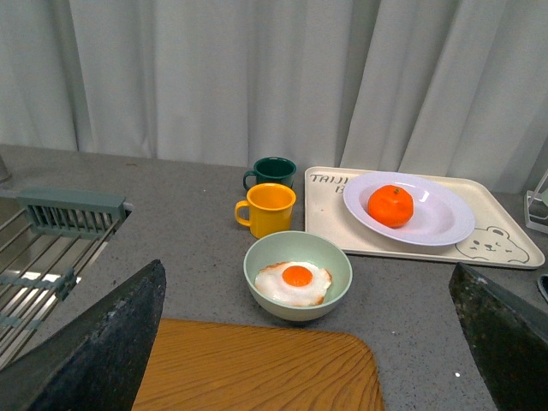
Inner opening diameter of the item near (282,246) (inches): 5.1
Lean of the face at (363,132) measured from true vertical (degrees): 8
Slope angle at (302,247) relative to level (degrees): 64
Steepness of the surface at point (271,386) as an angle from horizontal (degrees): 0
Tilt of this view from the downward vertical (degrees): 58
